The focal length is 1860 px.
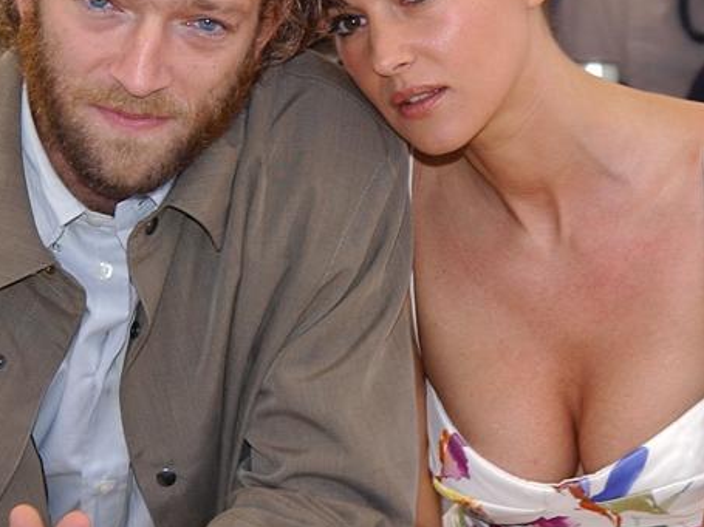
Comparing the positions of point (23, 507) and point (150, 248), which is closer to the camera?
point (23, 507)

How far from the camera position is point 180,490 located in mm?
1810

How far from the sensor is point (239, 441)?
1.82 meters

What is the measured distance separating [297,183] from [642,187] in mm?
391

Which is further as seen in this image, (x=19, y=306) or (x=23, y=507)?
(x=19, y=306)

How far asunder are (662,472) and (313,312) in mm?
423

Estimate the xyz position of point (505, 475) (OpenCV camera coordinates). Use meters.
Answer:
(0.16, 0.23, 2.00)

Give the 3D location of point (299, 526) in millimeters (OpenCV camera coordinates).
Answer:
(-47, 236, 1672)

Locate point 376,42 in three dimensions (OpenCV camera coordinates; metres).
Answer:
(0.02, -0.22, 1.89)

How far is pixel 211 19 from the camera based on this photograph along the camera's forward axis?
5.77ft

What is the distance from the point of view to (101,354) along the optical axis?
1.82m

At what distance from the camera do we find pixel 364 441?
67.9 inches

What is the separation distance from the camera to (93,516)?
6.14ft

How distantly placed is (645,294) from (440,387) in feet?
0.83

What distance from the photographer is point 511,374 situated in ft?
6.64

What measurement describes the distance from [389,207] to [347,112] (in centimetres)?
12

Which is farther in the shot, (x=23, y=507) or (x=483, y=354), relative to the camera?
(x=483, y=354)

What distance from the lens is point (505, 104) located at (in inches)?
78.0

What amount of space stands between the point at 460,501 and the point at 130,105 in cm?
61

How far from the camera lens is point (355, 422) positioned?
5.65 ft

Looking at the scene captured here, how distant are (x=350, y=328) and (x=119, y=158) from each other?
0.27 m
